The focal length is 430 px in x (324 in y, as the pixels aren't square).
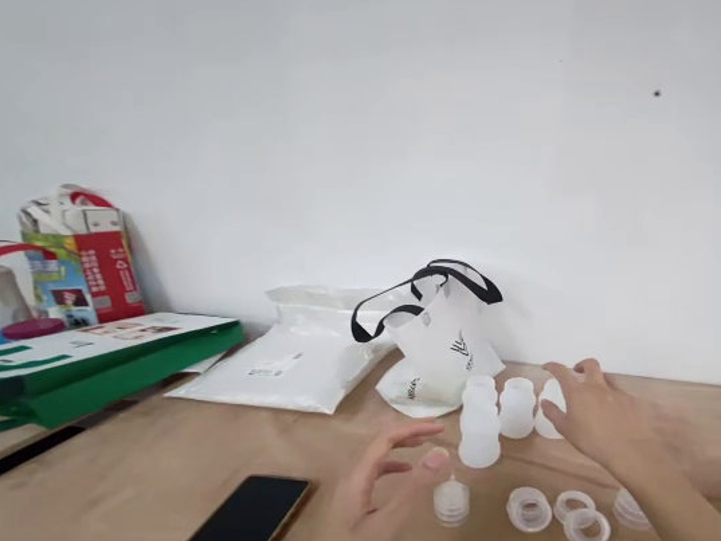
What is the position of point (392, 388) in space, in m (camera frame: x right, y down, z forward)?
(0.048, 0.232, 0.640)

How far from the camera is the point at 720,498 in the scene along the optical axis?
0.381 meters

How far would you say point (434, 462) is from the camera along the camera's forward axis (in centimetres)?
28.0

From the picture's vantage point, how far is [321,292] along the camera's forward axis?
2.954 ft

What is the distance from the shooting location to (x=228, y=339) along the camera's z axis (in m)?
0.966

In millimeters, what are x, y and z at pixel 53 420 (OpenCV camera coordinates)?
(-411, 284, 742)

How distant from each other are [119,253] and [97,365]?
1.150 ft

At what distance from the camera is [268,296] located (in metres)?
0.943

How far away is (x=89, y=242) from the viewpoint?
3.186ft

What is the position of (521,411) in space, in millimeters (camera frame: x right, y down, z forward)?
(213, 253, 534)

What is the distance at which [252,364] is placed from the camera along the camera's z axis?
796 mm

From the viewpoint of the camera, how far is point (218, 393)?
2.422 feet

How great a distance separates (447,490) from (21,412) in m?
0.624

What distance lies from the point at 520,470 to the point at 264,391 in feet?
1.351

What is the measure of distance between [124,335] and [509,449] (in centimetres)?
68.1

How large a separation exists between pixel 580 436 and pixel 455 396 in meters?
0.241

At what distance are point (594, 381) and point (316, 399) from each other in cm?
41.7

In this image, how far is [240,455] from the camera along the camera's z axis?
0.615 meters
